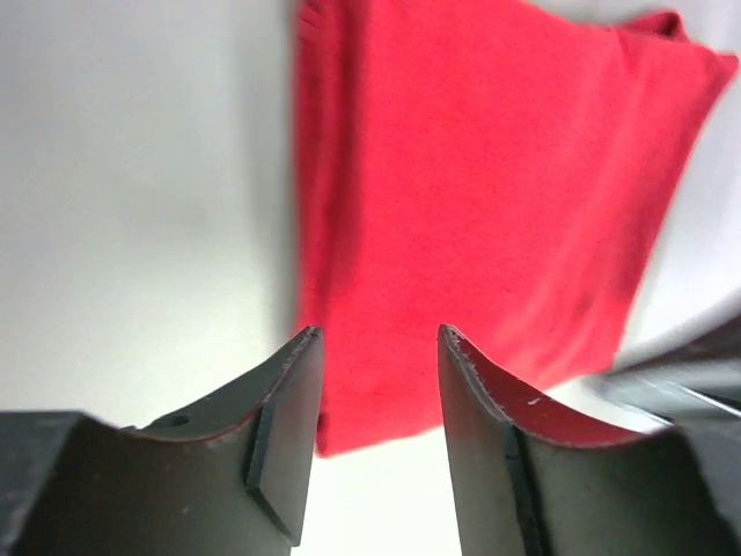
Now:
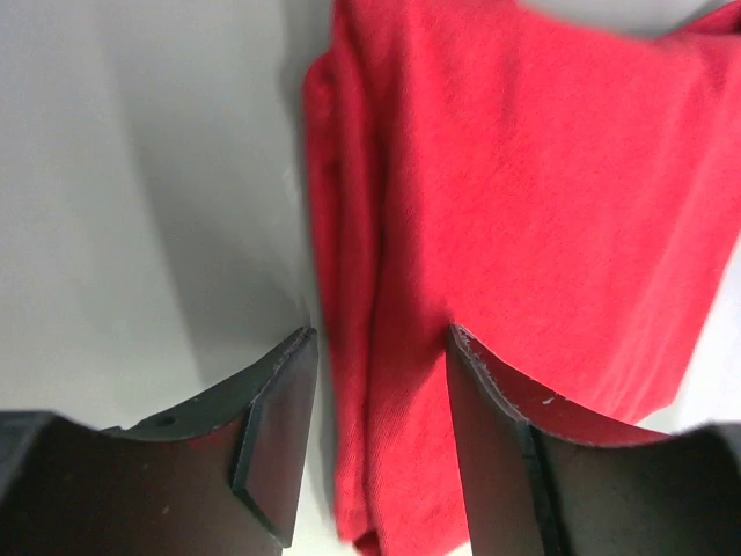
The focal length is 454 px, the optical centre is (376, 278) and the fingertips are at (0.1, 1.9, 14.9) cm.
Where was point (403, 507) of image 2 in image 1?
[347, 375]
